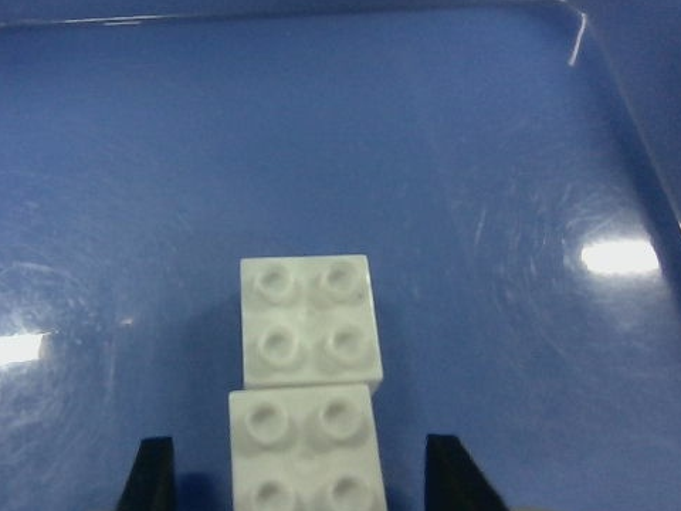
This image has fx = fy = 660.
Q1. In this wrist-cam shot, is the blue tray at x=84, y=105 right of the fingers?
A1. No.

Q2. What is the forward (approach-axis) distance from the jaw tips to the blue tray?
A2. Approximately 6.3cm.

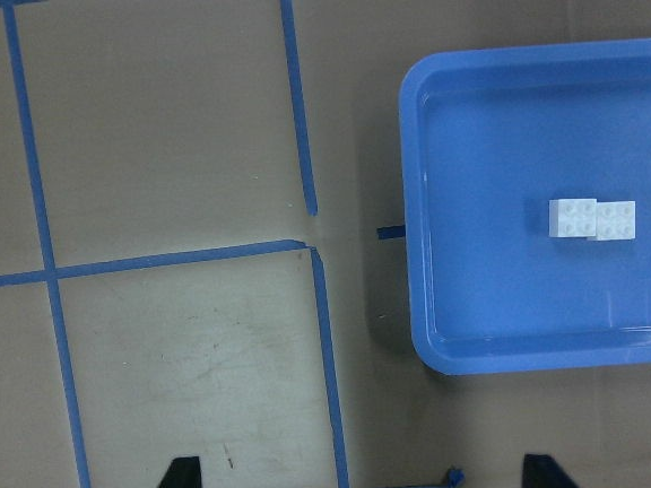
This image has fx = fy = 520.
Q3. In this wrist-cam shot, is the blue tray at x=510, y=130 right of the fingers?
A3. Yes.

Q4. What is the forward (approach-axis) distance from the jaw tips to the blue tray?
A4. Approximately 31.1cm.

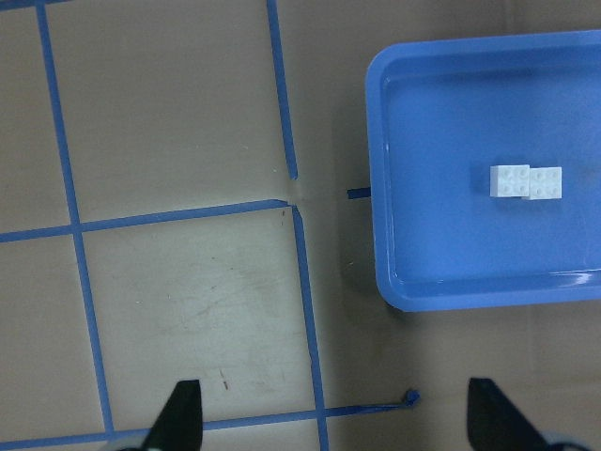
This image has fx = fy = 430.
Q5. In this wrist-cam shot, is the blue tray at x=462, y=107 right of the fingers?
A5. Yes.

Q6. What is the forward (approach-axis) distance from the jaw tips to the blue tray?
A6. Approximately 31.1cm.

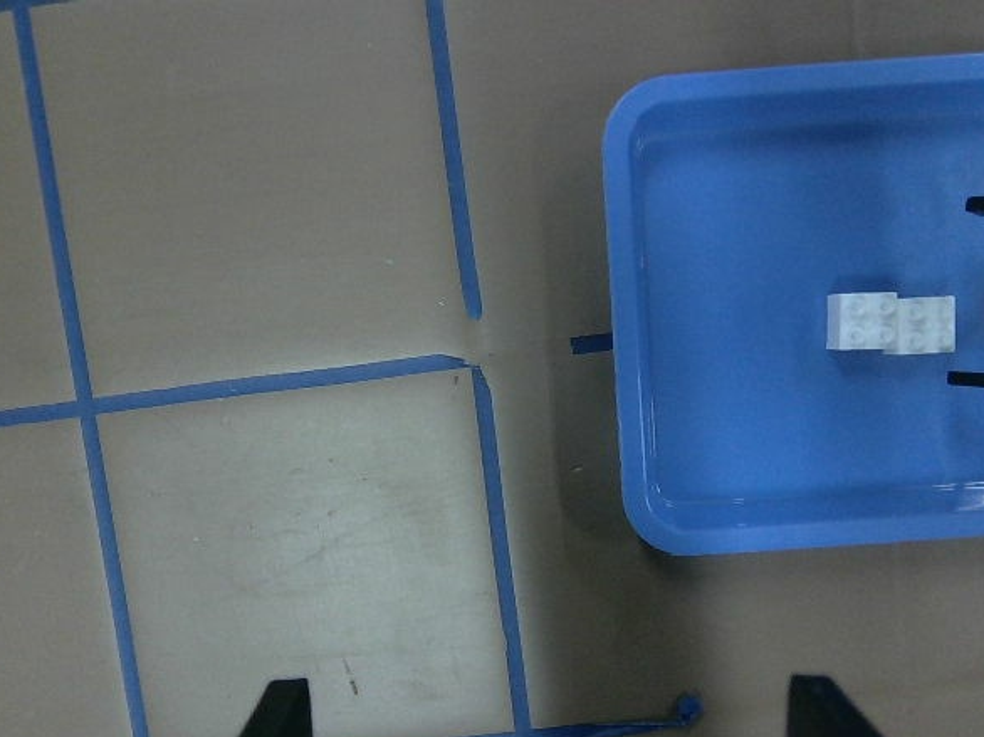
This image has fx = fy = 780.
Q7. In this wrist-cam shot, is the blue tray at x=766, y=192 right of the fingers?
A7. Yes.

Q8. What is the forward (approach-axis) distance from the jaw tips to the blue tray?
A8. Approximately 31.0cm.

